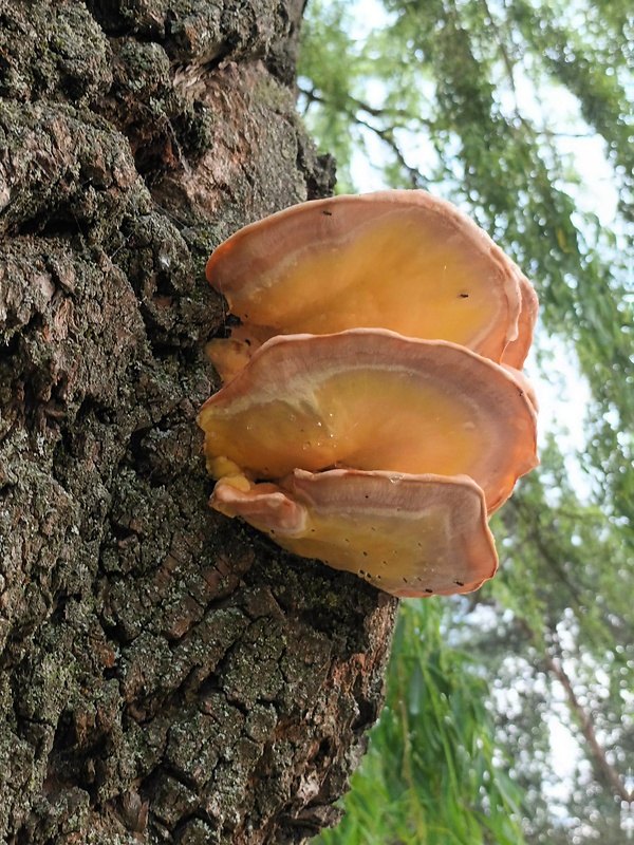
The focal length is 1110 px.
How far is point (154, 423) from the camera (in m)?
0.632
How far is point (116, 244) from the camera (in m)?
0.626
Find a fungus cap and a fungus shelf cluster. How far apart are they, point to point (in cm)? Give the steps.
Fungus cap: pixel (373, 411), depth ~ 59.9 cm
Fungus shelf cluster: pixel (373, 388), depth ~ 58.5 cm
Offset in the image plane ~ 1.2 cm
Depth offset = 59.9 - 58.5 = 1.4 cm
Straight-line distance = sqrt(offset in the image plane**2 + depth offset**2) = sqrt(1.2**2 + 1.4**2) = 1.8 cm
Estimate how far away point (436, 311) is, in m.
0.646
